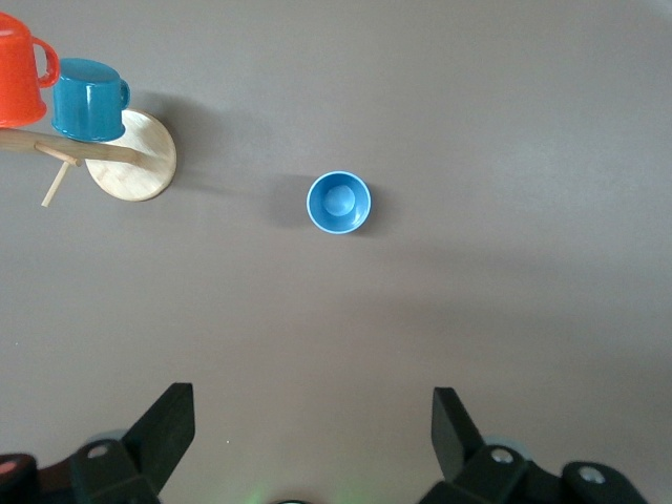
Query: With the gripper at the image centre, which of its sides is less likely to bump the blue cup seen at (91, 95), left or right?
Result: right
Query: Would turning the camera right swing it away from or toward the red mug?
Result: away from
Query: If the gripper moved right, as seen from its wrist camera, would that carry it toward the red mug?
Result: no
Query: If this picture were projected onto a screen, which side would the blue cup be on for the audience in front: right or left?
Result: left
